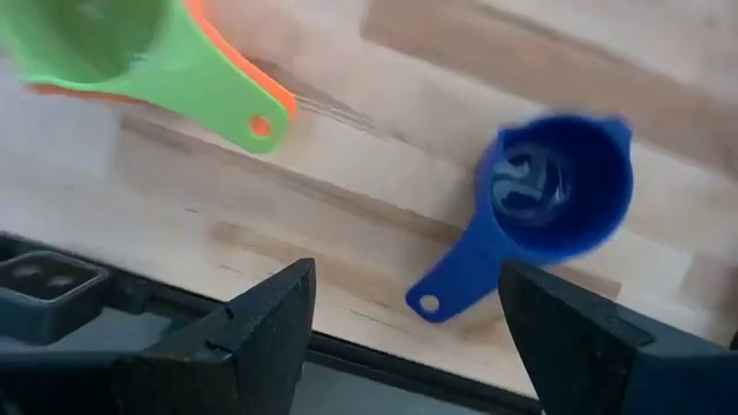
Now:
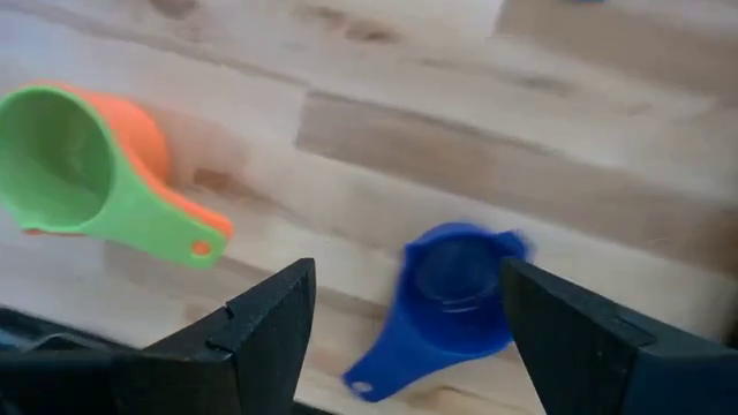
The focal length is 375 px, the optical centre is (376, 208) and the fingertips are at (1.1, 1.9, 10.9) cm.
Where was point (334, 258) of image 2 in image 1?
[393, 166]
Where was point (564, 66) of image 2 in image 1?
out of view
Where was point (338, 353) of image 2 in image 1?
[391, 277]
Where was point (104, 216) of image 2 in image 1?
[148, 69]
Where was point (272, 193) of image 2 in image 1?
[326, 88]
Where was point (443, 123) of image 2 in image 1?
[523, 23]
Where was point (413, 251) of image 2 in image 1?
[506, 138]
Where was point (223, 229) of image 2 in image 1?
[288, 107]
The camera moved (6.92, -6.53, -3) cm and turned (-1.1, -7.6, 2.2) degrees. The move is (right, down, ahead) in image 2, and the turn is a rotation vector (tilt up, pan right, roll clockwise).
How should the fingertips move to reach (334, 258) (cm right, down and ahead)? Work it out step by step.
In image 1: (393, 166)
Lens distortion: small
Corrected for the turn = (393, 166) rotated by (1.1, 7.6, -2.2) degrees = (442, 156)
Shift in x = 442 - 334 = 108 px
Pixels from centre = 442 - 376 = 66 px
Depth = (focal length · move right - pixels from centre · move ahead) / shift = (375 · 6.92 - 66 · (-3)) / 108 = (2595 - (-198)) / 108 = 2793 / 108 = 25.9 cm
Right of the camera = (x - centre x) · depth / focal length = (334 - 376) · 25.9 / 375 = -2.9 cm
Down from the camera = (y - centre y) · depth / focal length = (258 - 208) · 25.9 / 375 = 3.5 cm
Offset = (right, down, depth) - fingertips = (-2.9, 3.5, 25.9) - (1.1, 1.9, 10.9) = (-4.0, 1.6, 15.0) cm
Would the fingertips close on that exact spot? no
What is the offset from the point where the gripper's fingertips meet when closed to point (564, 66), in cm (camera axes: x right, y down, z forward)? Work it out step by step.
In image 1: out of view, so can't triangulate
Depth ≈ 22.4 cm
Right of the camera = (x - centre x) · depth / focal length = (564 - 376) · 22.4 / 375 = 11.2 cm
Down from the camera = (y - centre y) · depth / focal length = (66 - 208) · 22.4 / 375 = -8.5 cm
Offset = (right, down, depth) - fingertips = (11.2, -8.5, 22.4) - (1.1, 1.9, 10.9) = (10.1, -10.4, 11.5) cm
Would the fingertips close on that exact spot? no
